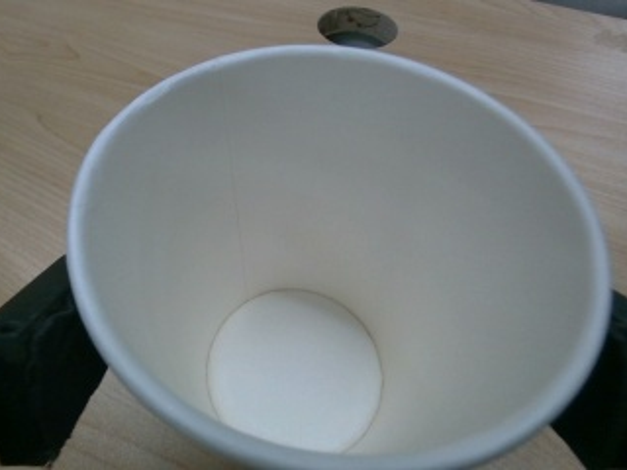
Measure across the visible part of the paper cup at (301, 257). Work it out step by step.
Real size ≈ 7.2 cm
Opposite edges: (69, 257), (606, 257)
Apparent size = 606 - 69 = 537 px
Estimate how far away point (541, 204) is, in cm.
6.6
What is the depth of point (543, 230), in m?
0.065
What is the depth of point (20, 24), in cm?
26.4
